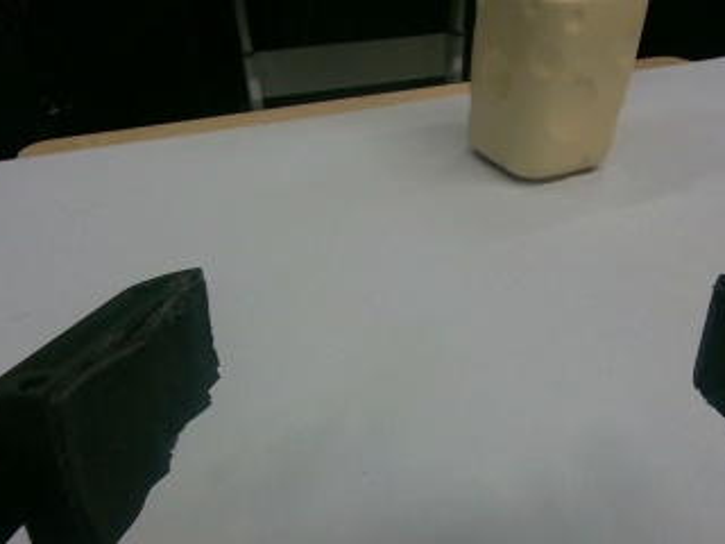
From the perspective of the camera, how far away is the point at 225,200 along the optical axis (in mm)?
319

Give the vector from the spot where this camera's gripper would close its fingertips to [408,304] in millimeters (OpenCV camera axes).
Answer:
(2, 8, 116)

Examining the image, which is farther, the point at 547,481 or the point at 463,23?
the point at 463,23

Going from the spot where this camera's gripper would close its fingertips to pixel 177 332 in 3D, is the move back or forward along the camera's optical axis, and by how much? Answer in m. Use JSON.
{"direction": "back", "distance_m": 0.035}

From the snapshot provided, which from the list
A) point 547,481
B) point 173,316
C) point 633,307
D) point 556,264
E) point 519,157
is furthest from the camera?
point 519,157

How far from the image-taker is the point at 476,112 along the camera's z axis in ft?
1.103

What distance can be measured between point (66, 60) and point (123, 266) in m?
1.649

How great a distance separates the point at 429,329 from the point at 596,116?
0.194 meters

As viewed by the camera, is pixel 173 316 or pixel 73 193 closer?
pixel 173 316

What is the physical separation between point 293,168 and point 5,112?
1264 millimetres

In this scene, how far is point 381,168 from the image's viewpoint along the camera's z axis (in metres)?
0.349

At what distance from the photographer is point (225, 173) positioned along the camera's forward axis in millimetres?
352

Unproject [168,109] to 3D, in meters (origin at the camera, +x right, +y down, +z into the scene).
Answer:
(-0.630, -0.532, 1.674)

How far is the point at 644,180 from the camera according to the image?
318 millimetres

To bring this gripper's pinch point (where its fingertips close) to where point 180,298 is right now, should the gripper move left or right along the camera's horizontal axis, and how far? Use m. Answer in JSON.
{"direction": "left", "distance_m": 0.048}

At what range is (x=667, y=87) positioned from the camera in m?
0.481

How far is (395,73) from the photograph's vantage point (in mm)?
1814

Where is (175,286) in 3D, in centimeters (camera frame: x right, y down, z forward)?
(-2.9, 0.2, 8.1)

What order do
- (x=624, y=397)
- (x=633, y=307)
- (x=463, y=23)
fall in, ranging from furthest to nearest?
(x=463, y=23)
(x=633, y=307)
(x=624, y=397)

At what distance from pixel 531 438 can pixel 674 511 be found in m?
0.047

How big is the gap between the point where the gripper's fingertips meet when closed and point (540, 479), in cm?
8.3

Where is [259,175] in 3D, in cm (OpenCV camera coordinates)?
(-7.0, -6.6, 34.8)

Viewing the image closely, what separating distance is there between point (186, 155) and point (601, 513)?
352 mm

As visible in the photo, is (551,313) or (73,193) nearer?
(551,313)

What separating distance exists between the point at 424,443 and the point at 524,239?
0.143 m

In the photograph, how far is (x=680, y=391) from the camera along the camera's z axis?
0.583 ft

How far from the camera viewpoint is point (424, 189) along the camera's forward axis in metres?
0.321
